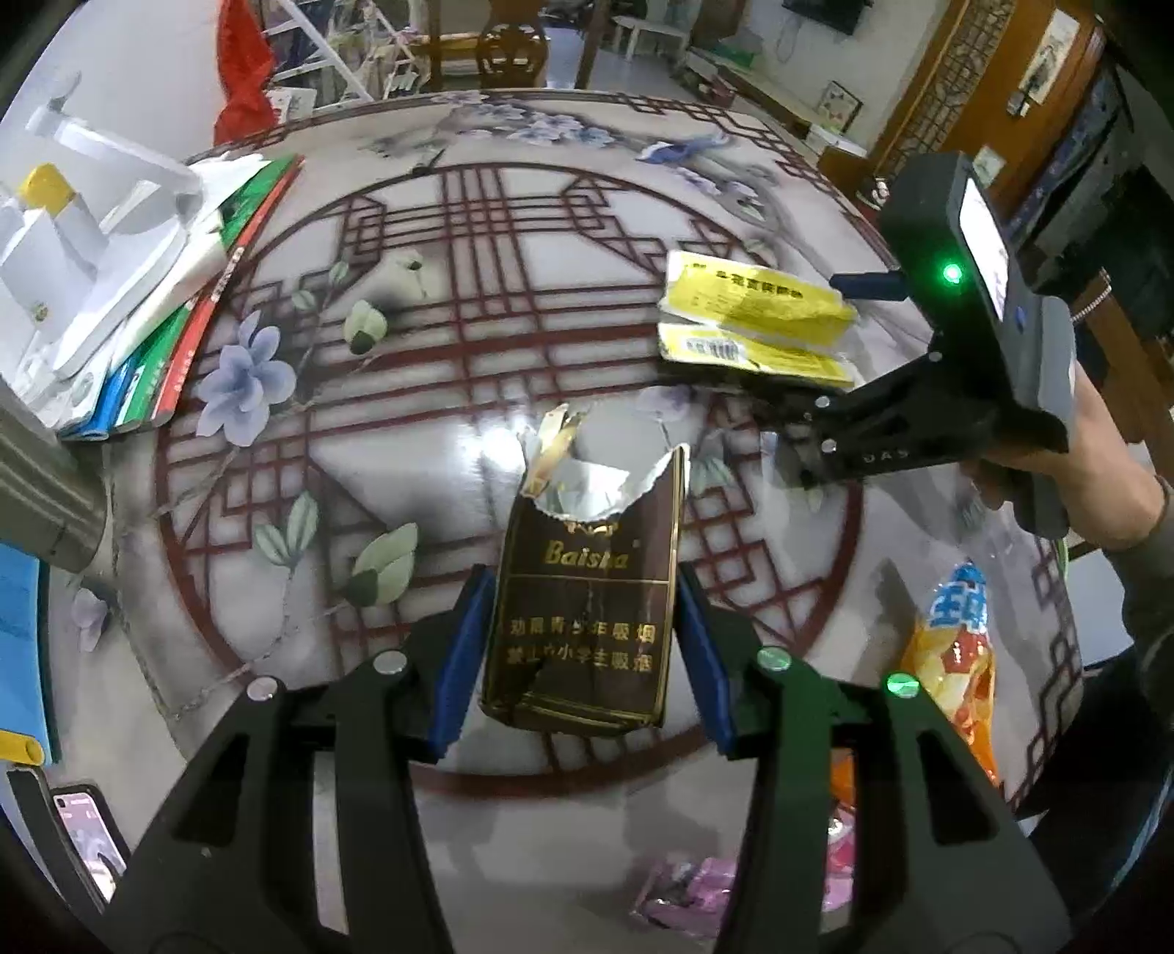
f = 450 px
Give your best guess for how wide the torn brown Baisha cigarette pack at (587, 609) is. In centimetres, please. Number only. 4.4
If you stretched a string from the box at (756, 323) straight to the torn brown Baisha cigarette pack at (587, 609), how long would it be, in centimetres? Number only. 20.8
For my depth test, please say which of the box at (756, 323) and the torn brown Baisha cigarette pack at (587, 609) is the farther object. box
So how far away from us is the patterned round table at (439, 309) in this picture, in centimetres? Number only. 23.8
